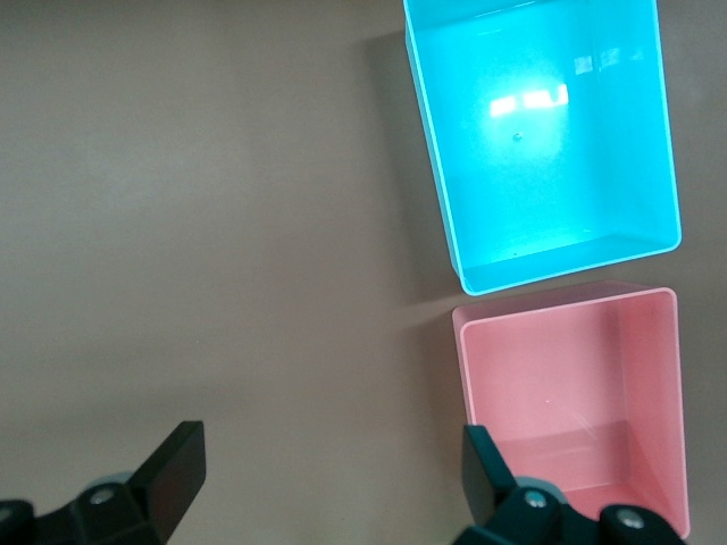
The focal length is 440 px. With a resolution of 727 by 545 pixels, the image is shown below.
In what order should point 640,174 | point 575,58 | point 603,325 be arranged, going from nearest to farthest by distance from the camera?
point 640,174, point 575,58, point 603,325

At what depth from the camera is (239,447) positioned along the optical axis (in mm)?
614

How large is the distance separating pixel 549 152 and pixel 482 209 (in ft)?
0.354

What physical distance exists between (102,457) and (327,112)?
566mm

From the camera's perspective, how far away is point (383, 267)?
1.874 ft

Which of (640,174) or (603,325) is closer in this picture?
(640,174)

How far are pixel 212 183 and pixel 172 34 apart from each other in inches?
7.12

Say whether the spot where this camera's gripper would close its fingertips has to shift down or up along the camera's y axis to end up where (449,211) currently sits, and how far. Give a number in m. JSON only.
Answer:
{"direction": "up", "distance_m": 0.126}

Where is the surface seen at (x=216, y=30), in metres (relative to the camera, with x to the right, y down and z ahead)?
(-0.180, -0.294, 0.523)

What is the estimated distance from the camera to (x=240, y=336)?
1.925 feet

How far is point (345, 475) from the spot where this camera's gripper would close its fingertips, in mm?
509

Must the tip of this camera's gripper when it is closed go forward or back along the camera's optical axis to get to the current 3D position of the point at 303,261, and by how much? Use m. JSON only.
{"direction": "forward", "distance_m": 0.406}

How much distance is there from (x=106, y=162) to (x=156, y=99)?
0.103 meters

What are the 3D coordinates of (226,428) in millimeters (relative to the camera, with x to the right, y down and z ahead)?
(-194, 215, 609)

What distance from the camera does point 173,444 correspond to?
13.0 cm

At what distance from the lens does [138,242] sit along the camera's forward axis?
56.6cm

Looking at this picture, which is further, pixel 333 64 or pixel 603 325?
pixel 603 325

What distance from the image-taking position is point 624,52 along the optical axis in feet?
1.568

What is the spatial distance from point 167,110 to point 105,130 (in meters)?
0.083

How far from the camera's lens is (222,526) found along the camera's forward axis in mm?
634

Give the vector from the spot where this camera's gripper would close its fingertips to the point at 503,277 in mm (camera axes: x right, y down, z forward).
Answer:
(168, -56, 338)

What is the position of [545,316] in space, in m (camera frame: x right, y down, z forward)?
(0.239, 0.056, 0.583)

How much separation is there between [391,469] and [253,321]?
28.4 centimetres

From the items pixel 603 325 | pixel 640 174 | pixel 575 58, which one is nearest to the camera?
pixel 640 174

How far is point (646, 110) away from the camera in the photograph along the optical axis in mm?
464

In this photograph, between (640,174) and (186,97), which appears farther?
(186,97)

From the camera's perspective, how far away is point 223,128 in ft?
1.780
